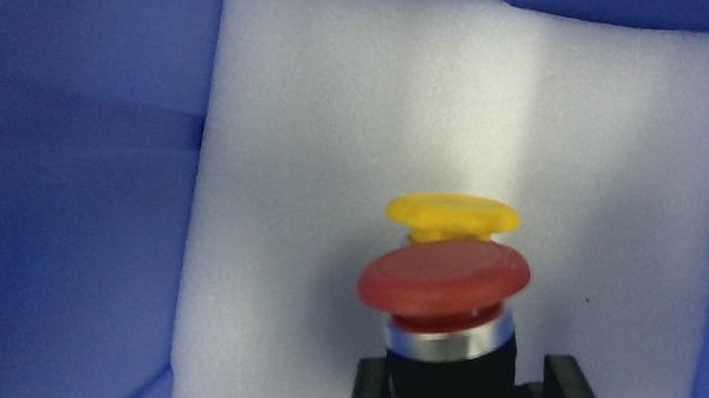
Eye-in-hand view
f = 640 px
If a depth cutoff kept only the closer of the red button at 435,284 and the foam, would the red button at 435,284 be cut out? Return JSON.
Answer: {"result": "no"}
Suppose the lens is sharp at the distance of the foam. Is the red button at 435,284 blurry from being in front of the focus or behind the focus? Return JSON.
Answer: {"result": "in front of the focus"}
